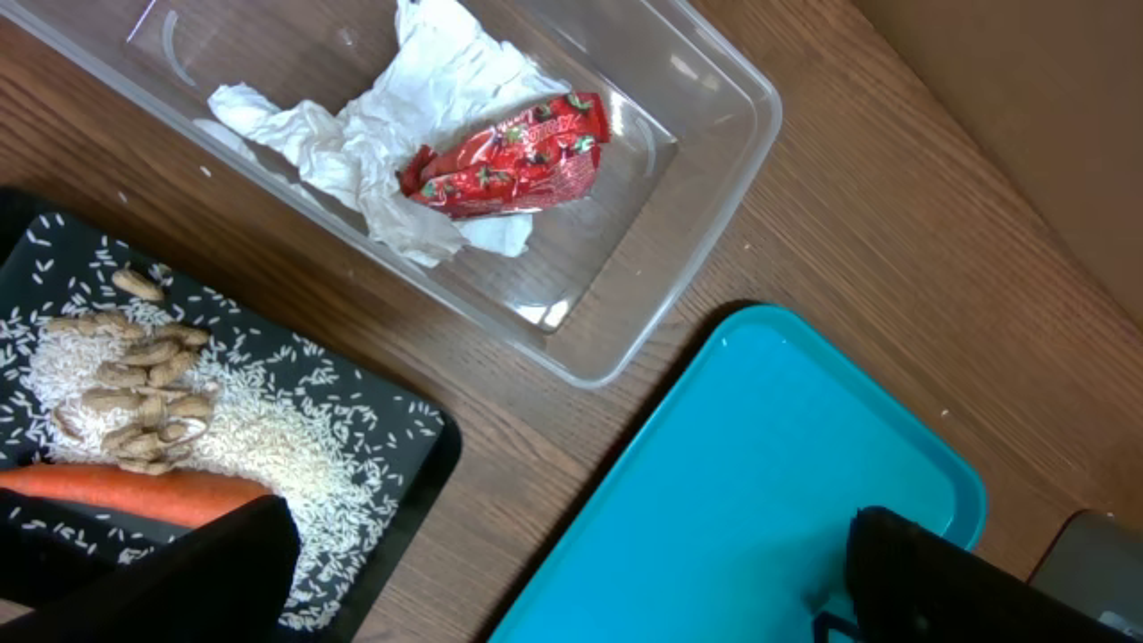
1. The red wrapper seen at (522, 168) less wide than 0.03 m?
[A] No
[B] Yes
A
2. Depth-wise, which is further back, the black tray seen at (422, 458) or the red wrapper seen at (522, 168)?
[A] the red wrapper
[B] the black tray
B
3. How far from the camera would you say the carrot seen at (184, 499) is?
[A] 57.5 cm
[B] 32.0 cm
B
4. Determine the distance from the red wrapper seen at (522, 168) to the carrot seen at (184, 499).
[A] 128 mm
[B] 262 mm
B
